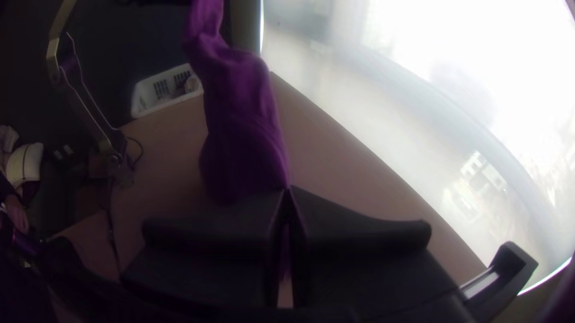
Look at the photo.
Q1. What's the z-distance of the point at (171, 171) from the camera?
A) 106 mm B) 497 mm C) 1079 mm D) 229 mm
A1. B

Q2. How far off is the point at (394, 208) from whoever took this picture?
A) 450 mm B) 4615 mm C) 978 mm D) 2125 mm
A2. A

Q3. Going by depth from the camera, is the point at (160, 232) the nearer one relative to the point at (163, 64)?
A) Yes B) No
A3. A

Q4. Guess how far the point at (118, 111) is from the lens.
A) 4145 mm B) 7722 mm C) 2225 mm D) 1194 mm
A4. D

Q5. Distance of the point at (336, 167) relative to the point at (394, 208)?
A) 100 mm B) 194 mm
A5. B

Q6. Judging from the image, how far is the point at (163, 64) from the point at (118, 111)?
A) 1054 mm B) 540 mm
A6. B

